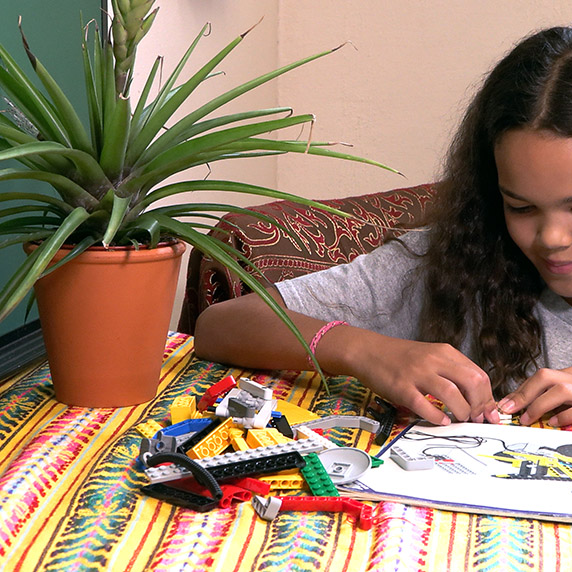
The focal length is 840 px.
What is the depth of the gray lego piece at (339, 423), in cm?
81.7
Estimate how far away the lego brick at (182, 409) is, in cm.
79.7
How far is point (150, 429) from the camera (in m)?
0.782
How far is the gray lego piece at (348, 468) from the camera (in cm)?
70.8
